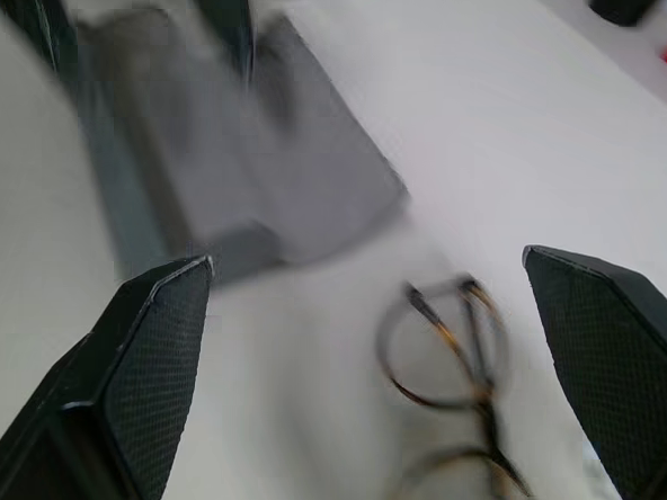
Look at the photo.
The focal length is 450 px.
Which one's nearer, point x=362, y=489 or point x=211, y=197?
point x=362, y=489
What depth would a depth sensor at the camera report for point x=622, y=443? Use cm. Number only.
6.8
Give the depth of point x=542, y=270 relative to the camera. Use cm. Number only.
9.5
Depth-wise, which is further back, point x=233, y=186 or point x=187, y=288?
point x=233, y=186
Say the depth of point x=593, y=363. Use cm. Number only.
7.6
